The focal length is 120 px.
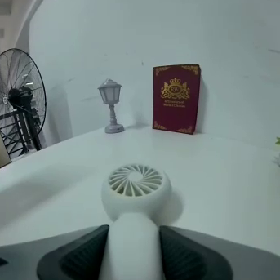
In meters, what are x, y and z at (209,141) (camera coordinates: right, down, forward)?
(0.208, 0.000, 0.346)

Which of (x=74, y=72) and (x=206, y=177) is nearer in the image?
(x=206, y=177)

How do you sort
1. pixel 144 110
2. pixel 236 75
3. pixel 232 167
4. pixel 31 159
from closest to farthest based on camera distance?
pixel 232 167 → pixel 31 159 → pixel 236 75 → pixel 144 110

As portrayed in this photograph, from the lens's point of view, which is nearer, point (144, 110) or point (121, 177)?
point (121, 177)

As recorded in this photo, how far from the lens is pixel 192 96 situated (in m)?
0.371

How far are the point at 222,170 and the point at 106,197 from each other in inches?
8.28

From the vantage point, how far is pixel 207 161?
0.779 feet

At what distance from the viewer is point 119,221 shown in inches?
3.54

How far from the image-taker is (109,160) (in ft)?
0.833

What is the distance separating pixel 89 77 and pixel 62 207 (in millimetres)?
704

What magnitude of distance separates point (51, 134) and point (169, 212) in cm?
149.9

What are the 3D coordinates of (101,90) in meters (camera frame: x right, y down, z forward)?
(-0.127, -0.171, 0.402)

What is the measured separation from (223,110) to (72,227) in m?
0.471

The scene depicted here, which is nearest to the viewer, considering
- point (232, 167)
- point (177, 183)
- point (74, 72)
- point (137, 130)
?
point (177, 183)

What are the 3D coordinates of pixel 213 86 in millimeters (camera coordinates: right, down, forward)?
(233, -176, 360)

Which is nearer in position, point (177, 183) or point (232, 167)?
point (177, 183)

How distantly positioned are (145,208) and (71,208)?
0.103m

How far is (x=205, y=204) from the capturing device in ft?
0.437

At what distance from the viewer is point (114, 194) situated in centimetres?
10.3

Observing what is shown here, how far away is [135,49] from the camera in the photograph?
46.5 centimetres

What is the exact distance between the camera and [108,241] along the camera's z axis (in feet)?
0.252

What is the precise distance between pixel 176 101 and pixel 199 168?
0.859 feet

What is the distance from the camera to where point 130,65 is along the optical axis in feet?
1.640
